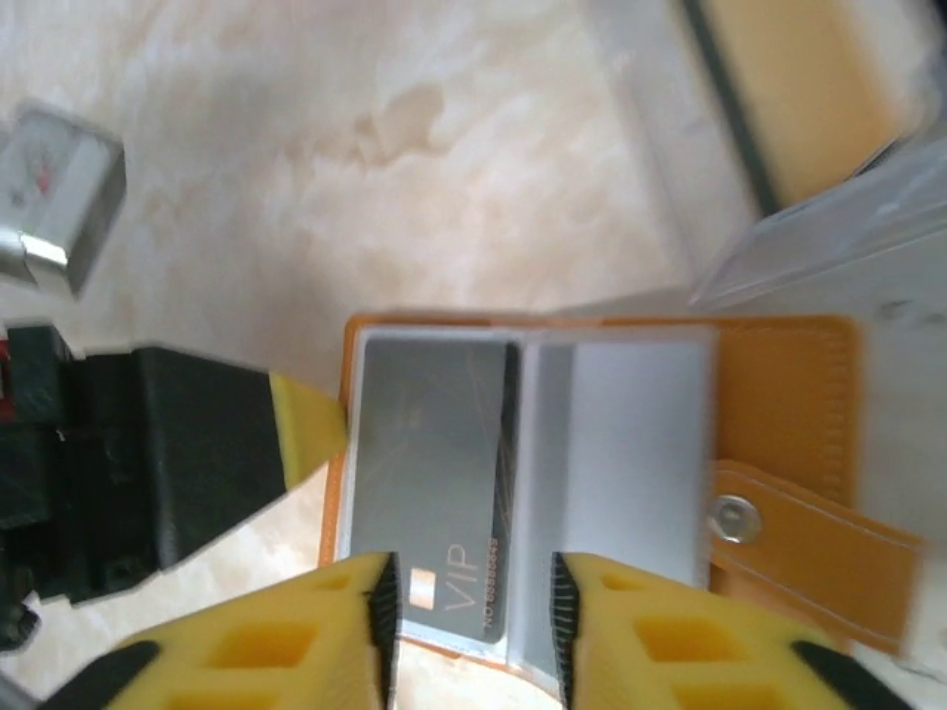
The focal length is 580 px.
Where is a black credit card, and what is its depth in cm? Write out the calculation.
Pixel: (435, 440)
Endpoints: (425, 624), (441, 340)
Span in the image = sqrt((441 - 425)^2 + (624 - 340)^2) = 284 px
Actual span ≈ 8.6 cm
Depth = focal length * actual span / span in the image = 580 * 8.6 / 284 = 17.6 cm
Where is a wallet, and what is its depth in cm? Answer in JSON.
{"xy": [820, 562], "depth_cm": 11.8}
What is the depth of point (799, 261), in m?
0.14
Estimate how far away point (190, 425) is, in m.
0.15
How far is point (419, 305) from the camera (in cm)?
19.7
